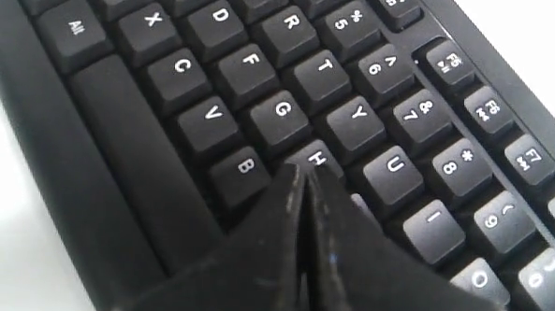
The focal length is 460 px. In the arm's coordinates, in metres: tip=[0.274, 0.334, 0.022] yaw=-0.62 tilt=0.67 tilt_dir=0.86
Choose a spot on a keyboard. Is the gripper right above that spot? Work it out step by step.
Keyboard: at (202, 37)
Where the gripper would land: (301, 224)
Offset right in the image ≈ -0.032 m
Offset up in the image ≈ 0.057 m
Image right, in the arm's axes = (cos(yaw), sin(yaw)) = (cos(-0.62), sin(-0.62)) = (0.814, -0.581)
Image up, in the arm's axes = (-sin(yaw), cos(yaw)) = (0.581, 0.814)
Move = offset right × image right + offset up × image up = -0.032 × (0.814, -0.581) + 0.057 × (0.581, 0.814) = (0.007, 0.065) m
New position = tip + move = (0.274, 0.334) + (0.007, 0.065) = (0.281, 0.399) m
Length of the move = √(0.007² + 0.065²) = 0.065 m
Lined up (within 0.02 m)? 0.065 ≥ 0.02, so no
